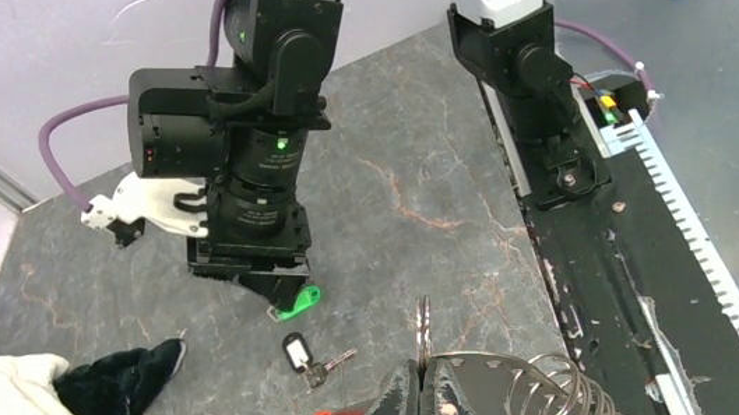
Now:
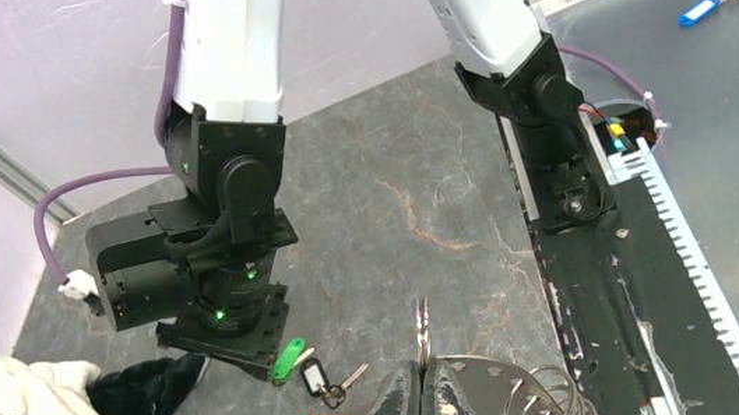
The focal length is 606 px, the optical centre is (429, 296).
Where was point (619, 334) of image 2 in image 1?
[620, 311]
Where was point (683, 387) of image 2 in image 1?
[689, 363]
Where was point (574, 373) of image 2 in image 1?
[575, 353]
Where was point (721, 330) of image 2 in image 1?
[726, 303]
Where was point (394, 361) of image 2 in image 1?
[385, 346]
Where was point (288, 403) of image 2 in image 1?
[272, 391]
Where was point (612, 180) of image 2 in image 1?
[605, 153]
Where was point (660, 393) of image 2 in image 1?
[665, 370]
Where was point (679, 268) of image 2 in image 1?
[679, 242]
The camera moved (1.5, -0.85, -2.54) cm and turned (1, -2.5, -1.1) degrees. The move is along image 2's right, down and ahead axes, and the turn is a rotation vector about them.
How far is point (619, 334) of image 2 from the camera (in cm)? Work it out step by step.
In image 1: (620, 311)
Lens distortion: small
Without the rotation = (620, 311) rotated by (-1, 2.5, 1.1) degrees = (649, 326)
Disparity in x = 649 - 619 = 30 px
Pixels from centre = 649 - 429 = 220 px
Depth = (focal length × move right - pixels from centre × move ahead) / disparity = (606 × 1.5 - 220 × (-2.54)) / 30 = (909 - (-558.8)) / 30 = 1467.8 / 30 = 48.9 cm
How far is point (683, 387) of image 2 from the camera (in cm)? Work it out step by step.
In image 1: (689, 363)
Lens distortion: small
Without the rotation = (689, 363) rotated by (-1, 2.5, 1.1) degrees = (720, 381)
Disparity in x = 720 - 683 = 37 px
Pixels from centre = 720 - 429 = 291 px
Depth = (focal length × move right - pixels from centre × move ahead) / disparity = (606 × 1.5 - 291 × (-2.54)) / 37 = (909 - (-739.14)) / 37 = 1648.14 / 37 = 44.5 cm
